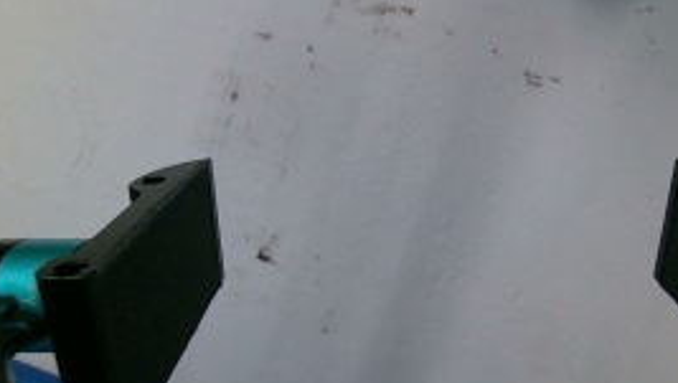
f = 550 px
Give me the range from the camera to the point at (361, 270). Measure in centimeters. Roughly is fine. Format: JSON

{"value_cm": 25}

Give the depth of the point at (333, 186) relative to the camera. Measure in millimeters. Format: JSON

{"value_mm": 253}

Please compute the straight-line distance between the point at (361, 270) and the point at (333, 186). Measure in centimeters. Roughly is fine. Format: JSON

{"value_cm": 4}

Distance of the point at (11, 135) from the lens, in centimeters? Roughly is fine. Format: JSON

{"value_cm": 28}

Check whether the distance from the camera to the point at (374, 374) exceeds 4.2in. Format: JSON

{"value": true}

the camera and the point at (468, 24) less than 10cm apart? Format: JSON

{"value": false}

